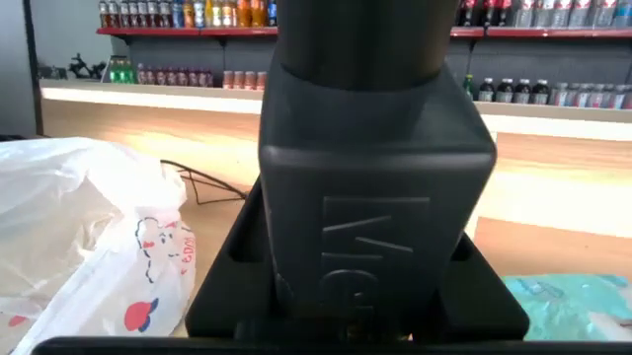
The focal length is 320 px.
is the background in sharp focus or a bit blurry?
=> a bit blurry
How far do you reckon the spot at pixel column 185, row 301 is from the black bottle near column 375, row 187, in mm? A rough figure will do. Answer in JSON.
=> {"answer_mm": 303}
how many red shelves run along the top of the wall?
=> two
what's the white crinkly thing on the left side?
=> a plastic bag
